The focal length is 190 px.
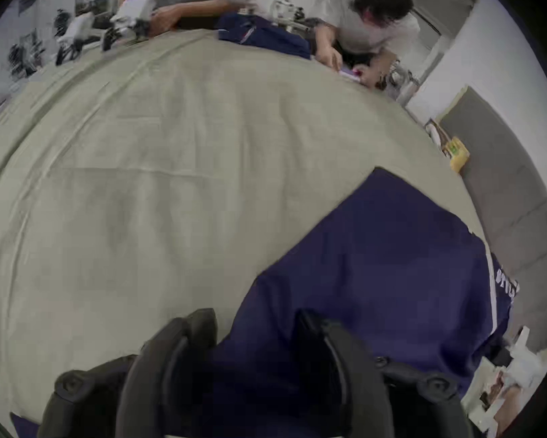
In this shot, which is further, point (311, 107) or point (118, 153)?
point (311, 107)

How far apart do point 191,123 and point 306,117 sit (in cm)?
15.1

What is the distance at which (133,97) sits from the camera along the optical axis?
0.518 ft

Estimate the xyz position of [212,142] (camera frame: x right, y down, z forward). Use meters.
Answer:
(-0.053, -0.070, 0.159)

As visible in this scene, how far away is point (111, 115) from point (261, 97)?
0.611 feet

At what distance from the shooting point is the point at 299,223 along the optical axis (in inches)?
6.05

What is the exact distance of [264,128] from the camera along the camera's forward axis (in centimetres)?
19.2

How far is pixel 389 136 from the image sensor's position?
1.117 feet

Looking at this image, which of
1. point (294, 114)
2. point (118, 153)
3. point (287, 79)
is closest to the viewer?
point (118, 153)

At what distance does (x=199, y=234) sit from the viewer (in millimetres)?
121

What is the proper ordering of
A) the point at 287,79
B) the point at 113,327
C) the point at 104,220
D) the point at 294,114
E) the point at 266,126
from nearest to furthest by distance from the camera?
the point at 113,327 → the point at 104,220 → the point at 266,126 → the point at 294,114 → the point at 287,79

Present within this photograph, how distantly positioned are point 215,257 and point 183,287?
2.9 centimetres

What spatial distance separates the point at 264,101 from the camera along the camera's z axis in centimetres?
22.0

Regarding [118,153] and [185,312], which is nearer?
[185,312]

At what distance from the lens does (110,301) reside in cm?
8.1

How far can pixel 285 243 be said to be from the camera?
142mm

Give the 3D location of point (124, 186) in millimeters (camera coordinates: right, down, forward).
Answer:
(-111, -27, 115)

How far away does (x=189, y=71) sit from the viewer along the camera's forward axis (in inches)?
8.37

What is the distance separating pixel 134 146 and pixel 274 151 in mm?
130

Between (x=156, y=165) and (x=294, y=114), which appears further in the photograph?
(x=294, y=114)

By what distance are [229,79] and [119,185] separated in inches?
8.49

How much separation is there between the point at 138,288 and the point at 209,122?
161 mm

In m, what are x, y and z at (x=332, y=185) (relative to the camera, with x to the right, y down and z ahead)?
(0.060, -0.034, 0.187)
